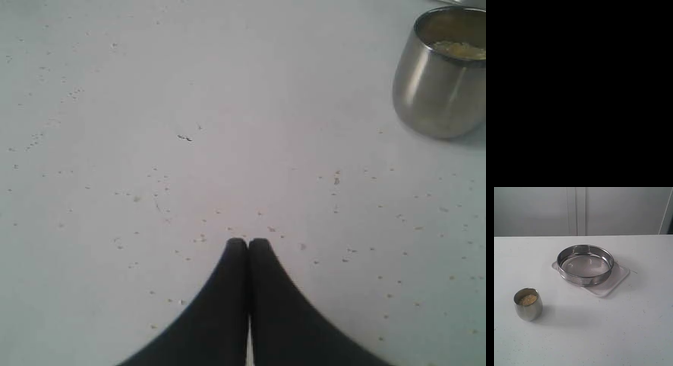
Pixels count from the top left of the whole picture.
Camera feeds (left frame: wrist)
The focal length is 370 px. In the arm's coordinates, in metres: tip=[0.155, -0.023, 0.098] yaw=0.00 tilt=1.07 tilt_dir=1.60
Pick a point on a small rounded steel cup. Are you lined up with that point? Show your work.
Small rounded steel cup: at (440, 72)
Going straight down, the gripper lands at: (254, 360)
Gap right in the image ≈ 0.125 m
Gap up in the image ≈ 0.150 m
Image right, in the arm's axes = (cos(yaw), sin(yaw)) = (cos(0.00), sin(0.00)) = (1.000, 0.000)
Image up, in the arm's axes = (-sin(yaw), cos(yaw)) = (0.000, 1.000)
Move = gap right · image right + gap up · image up = 0.125 · (1.000, 0.000) + 0.150 · (0.000, 1.000) = (0.125, 0.150) m
New position = tip + move = (0.155, -0.023) + (0.125, 0.150) = (0.280, 0.127) m
Distance to move = √(0.125² + 0.150²) = 0.195 m
Lined up (within 0.02 m)? 0.195 ≥ 0.02, so no
